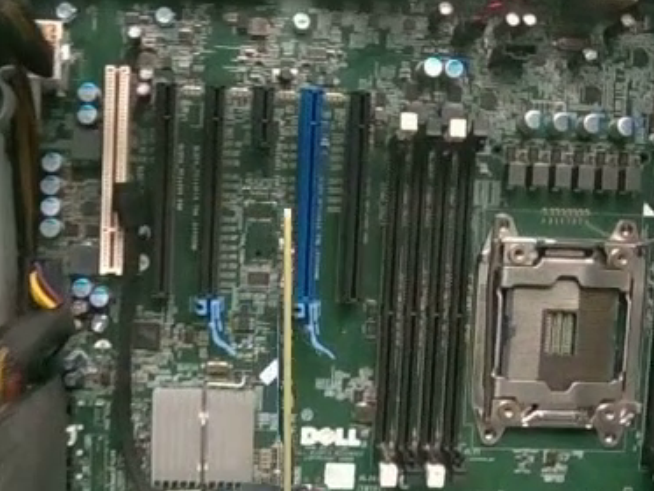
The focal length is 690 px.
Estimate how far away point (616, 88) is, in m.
0.303
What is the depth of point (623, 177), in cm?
30.0
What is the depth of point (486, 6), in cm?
27.3
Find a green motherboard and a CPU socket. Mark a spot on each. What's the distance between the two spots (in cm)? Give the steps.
Green motherboard: at (474, 163), depth ≈ 29.9 cm
CPU socket: at (560, 304), depth ≈ 30.6 cm
Difference across the image ≈ 7.3 cm
Depth difference = 30.6 − 29.9 = 0.7 cm
Total distance = √(difference across the image² + depth difference²) = √(7.3² + 0.7²) = 7.3 cm
